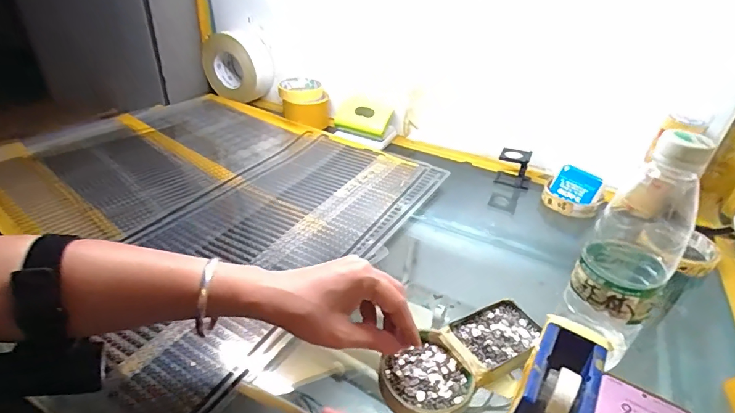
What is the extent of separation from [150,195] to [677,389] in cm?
77.4

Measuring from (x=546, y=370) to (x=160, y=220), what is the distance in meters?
0.483

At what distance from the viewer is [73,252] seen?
29.3 centimetres

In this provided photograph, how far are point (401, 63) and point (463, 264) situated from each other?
1.874 ft

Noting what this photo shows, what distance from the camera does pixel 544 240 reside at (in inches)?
31.68

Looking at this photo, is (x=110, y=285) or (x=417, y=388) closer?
(x=110, y=285)

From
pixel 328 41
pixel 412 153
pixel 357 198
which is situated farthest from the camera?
pixel 328 41

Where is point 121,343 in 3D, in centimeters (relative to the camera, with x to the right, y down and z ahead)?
(-22.4, 12.5, 38.5)

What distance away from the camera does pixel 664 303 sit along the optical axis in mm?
733

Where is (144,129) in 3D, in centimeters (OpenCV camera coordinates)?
(-41.9, -14.6, 79.8)

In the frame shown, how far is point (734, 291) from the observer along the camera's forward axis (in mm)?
500

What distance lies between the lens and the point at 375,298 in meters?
0.328

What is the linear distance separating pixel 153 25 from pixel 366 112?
82.2 cm

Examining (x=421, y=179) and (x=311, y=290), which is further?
(x=421, y=179)

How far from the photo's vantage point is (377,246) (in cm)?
52.1

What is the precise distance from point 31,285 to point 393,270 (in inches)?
38.22

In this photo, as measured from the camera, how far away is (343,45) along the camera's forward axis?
1022 mm

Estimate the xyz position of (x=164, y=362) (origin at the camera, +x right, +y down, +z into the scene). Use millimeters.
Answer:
(-178, 137, 373)

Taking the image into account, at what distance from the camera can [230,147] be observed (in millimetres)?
760

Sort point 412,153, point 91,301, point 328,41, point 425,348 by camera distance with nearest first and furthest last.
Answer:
point 91,301, point 425,348, point 412,153, point 328,41

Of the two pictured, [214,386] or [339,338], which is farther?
[214,386]

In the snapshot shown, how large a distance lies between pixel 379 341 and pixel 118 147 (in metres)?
0.636

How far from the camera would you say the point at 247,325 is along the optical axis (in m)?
0.410
